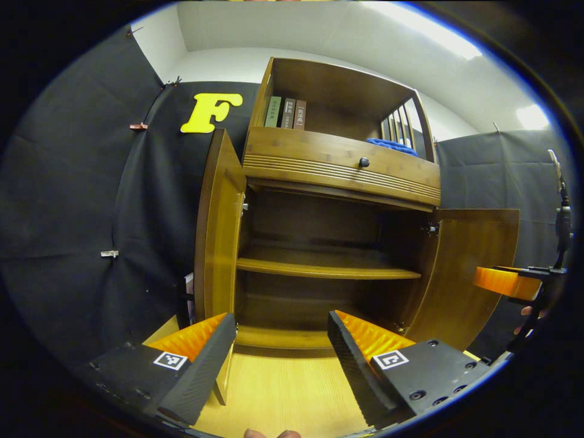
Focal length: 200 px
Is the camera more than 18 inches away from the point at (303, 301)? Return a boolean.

true

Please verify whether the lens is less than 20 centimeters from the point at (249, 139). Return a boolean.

false

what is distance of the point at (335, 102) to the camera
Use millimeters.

762

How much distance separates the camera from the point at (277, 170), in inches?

16.9

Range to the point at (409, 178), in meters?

0.446

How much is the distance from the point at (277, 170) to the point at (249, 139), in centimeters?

11.6

